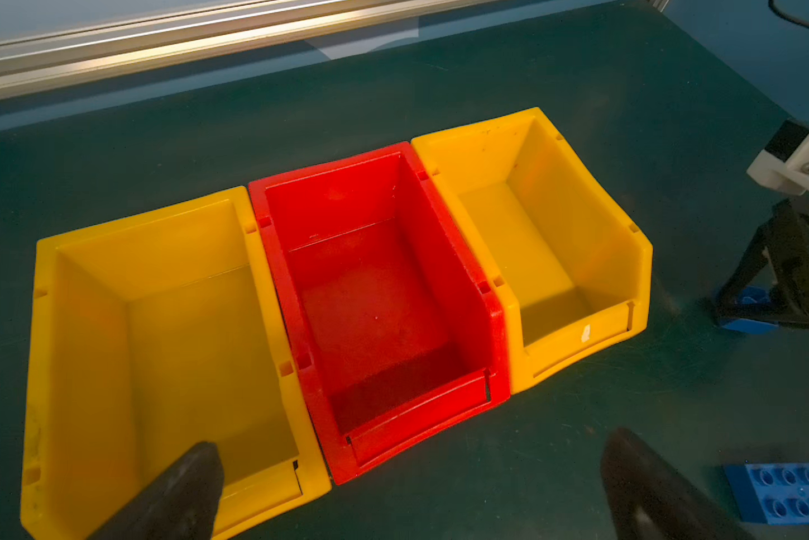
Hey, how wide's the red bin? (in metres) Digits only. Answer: 0.117
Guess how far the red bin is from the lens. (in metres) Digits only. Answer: 0.295
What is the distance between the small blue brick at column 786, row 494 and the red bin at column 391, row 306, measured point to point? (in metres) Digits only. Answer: 0.287
